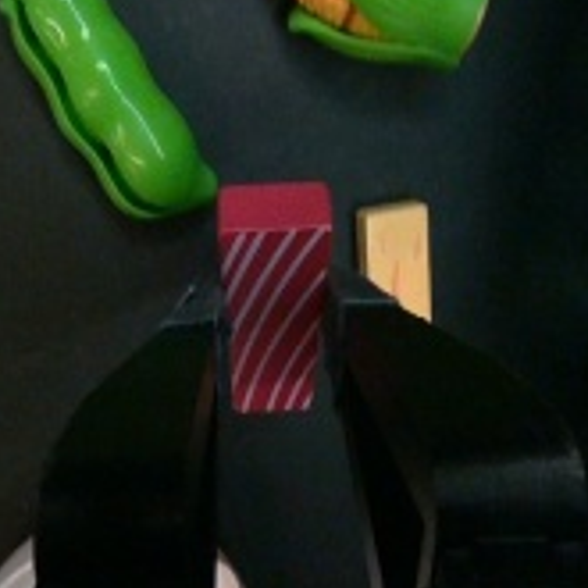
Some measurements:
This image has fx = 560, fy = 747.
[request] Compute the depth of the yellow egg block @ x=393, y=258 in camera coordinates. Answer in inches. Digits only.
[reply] 8.3
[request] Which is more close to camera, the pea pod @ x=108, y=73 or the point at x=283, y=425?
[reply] pea pod @ x=108, y=73
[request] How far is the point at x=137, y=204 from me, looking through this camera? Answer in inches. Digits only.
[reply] 6.9
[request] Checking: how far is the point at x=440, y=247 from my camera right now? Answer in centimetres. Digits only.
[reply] 22.4
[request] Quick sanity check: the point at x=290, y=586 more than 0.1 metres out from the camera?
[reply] Yes.
